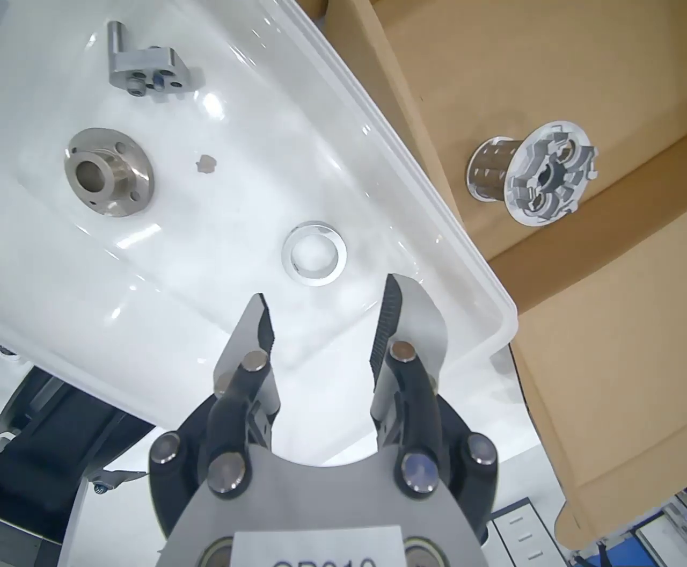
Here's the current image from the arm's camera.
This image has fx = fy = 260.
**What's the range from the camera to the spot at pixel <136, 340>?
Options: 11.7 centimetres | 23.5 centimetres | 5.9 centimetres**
23.5 centimetres

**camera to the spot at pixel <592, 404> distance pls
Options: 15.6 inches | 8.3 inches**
8.3 inches

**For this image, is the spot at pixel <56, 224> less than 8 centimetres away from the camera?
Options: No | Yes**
No

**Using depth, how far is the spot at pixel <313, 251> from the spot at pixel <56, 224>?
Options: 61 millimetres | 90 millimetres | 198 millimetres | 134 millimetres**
198 millimetres

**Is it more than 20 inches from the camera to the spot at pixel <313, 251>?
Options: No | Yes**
No

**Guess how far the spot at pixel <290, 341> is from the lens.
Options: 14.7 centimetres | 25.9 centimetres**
25.9 centimetres

